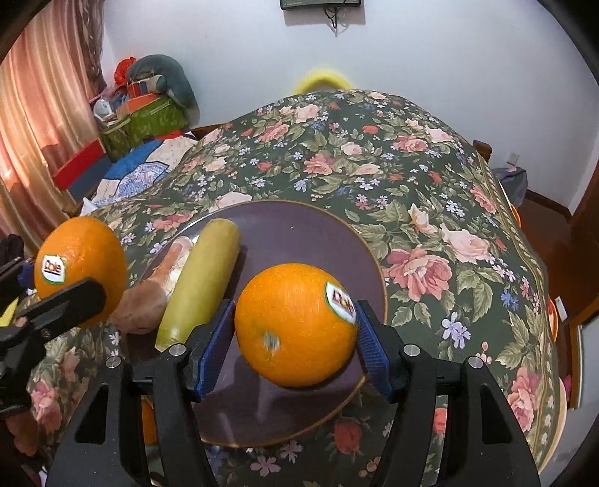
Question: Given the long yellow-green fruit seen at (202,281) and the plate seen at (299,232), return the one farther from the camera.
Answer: The plate.

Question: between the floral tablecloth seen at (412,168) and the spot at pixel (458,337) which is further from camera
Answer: The floral tablecloth seen at (412,168).

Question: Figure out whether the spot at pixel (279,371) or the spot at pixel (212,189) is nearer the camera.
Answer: The spot at pixel (279,371).

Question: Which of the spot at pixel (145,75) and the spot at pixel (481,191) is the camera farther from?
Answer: The spot at pixel (145,75).

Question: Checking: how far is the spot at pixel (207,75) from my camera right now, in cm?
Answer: 110.5 centimeters.

